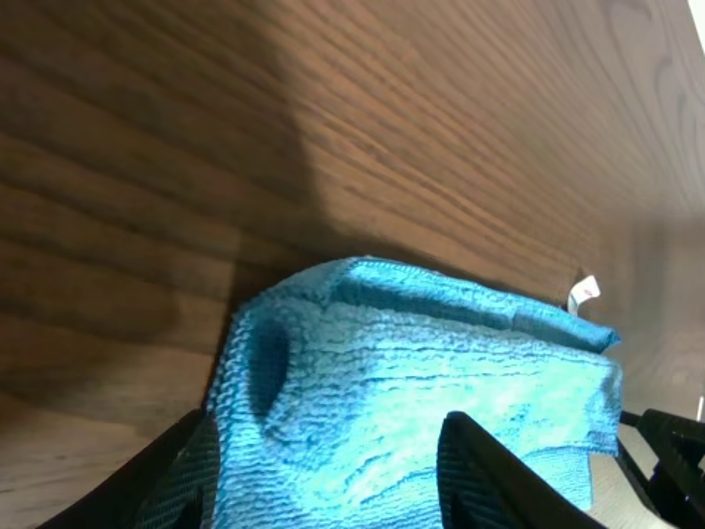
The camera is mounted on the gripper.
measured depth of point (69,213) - 97 mm
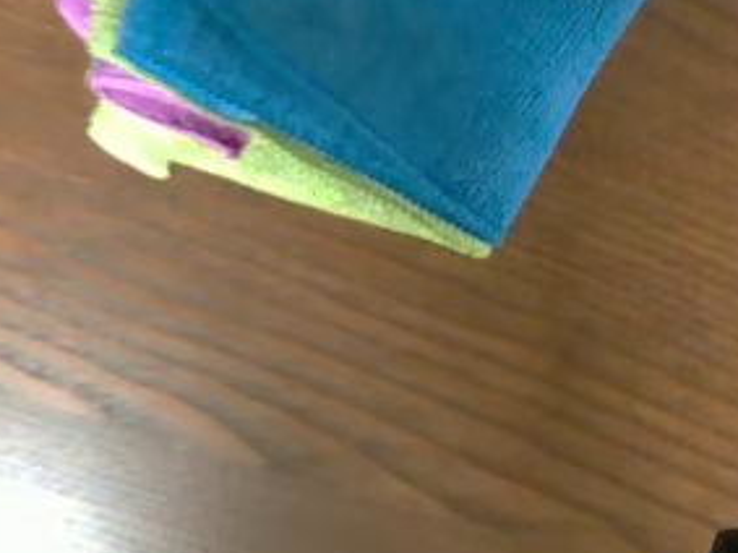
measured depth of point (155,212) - 291 mm
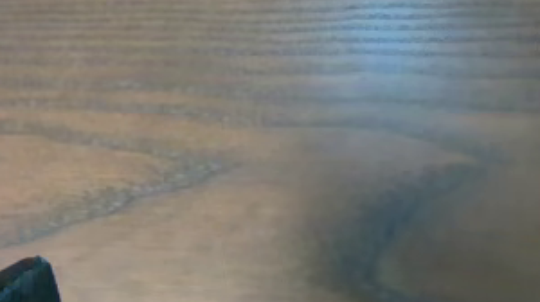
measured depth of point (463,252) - 174 mm
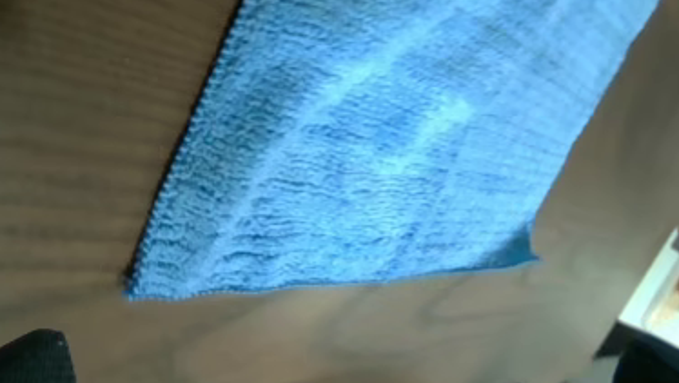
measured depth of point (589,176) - 468 mm
